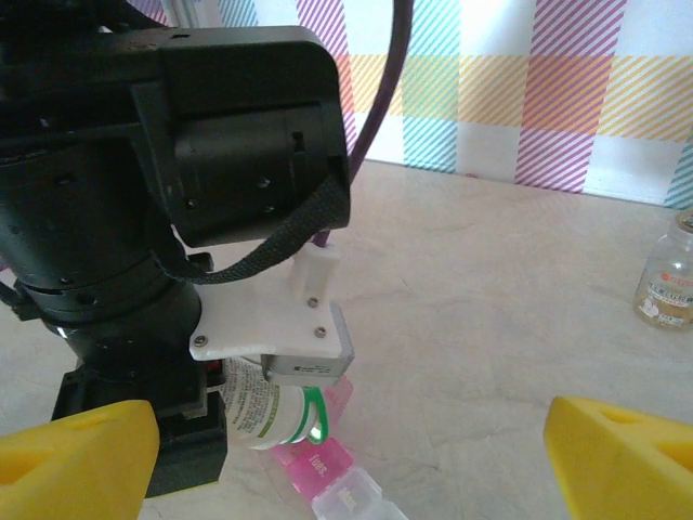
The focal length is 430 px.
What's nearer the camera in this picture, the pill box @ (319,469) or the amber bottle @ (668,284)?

the pill box

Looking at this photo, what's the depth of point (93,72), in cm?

11.2 cm

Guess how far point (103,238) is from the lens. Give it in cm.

14.0 cm

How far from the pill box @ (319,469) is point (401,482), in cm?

5.7 cm

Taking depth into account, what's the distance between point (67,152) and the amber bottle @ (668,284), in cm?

41.0 cm

